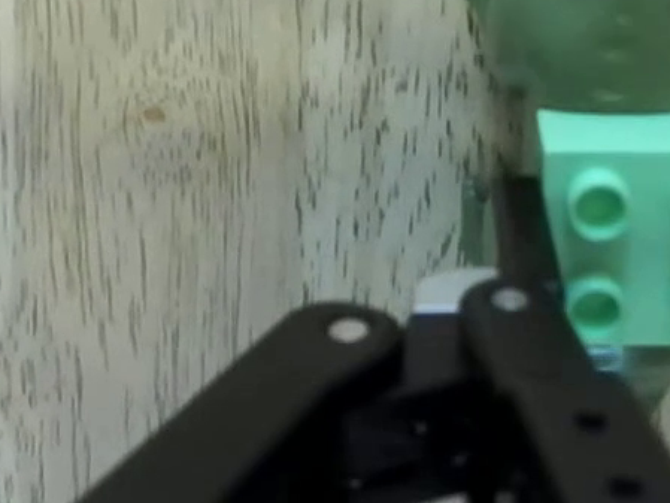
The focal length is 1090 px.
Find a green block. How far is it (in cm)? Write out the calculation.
Pixel: (652, 173)
Edges: (651, 114), (653, 346)
Span in the image = sqrt((653 - 651)^2 + (346 - 114)^2) = 232 px
Real span ≈ 3.5 cm
Distance from the camera = focal length * real span / span in the image = 1090 * 3.5 / 232 = 16.4 cm
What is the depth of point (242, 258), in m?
0.233
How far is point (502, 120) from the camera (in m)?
0.229
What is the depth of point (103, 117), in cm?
22.0
